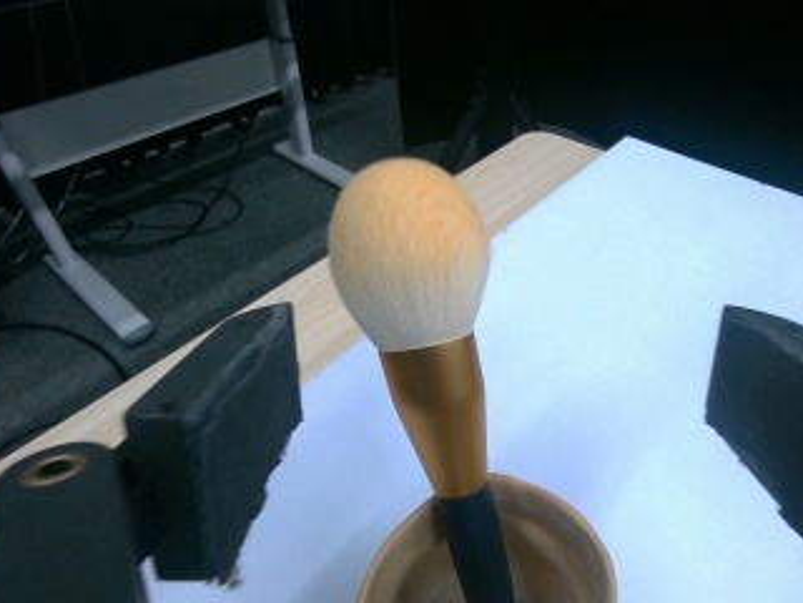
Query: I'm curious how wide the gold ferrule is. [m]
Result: 0.023
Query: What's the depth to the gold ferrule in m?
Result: 0.150
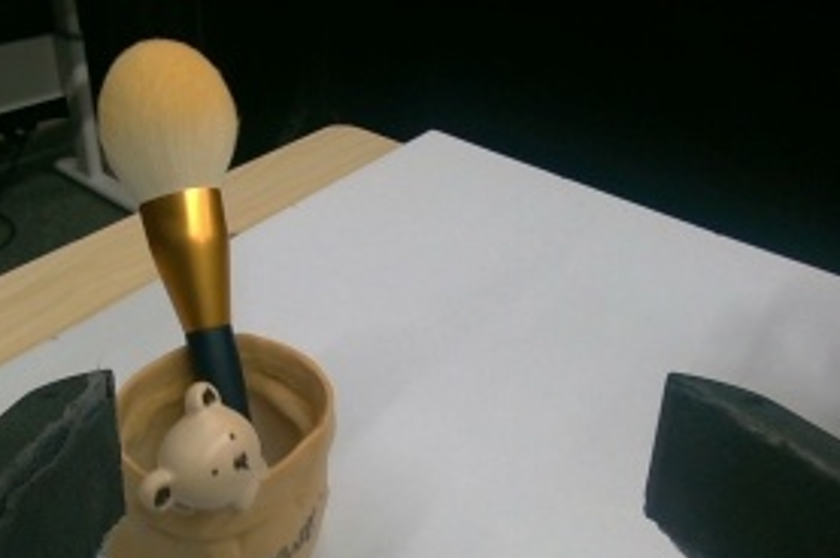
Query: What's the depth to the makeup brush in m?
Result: 0.207
